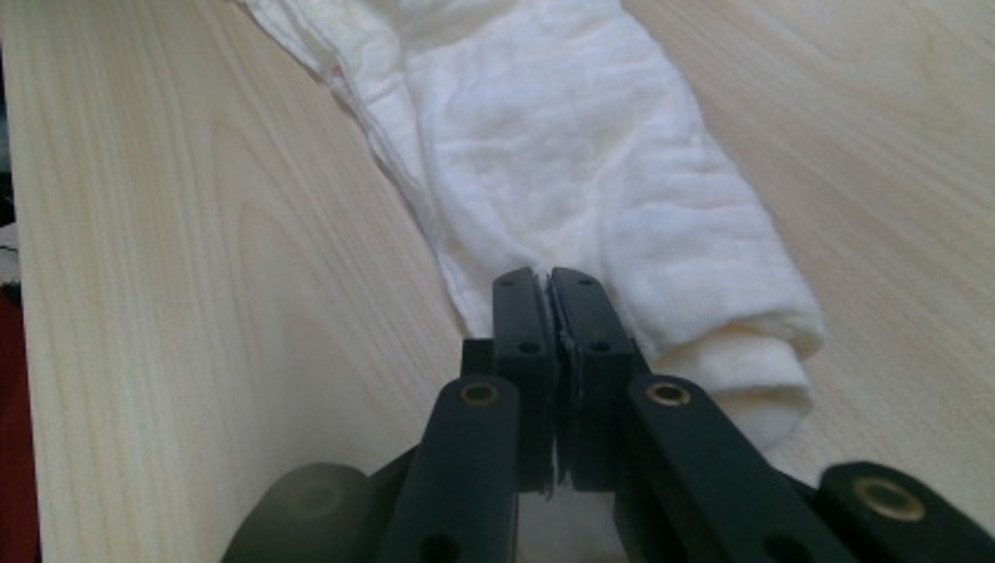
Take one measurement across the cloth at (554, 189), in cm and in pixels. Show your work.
Actual span ≈ 6.9 cm
Edge pixels: (439, 268), (693, 94)
Span in pixels = √((693 − 439)² + (268 − 94)²) = 308 px
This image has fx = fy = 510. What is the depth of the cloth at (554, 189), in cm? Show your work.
Distance from the camera = focal length × actual span / span in pixels = 510 × 6.9 / 308 = 11.4 cm
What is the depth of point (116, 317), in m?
0.141
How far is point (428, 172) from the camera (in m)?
0.129
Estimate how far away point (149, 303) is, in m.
0.141
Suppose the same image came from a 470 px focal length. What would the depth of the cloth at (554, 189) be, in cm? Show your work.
Distance from the camera = focal length × actual span / span in pixels = 470 × 6.9 / 308 = 10.5 cm
